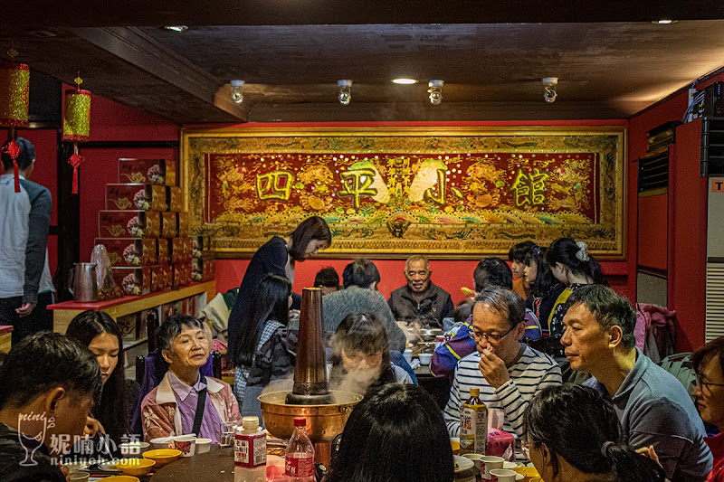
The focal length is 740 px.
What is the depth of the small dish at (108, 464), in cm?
252.9
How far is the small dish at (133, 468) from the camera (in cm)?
246.3
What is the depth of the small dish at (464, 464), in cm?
240.6
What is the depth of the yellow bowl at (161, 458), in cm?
257.4
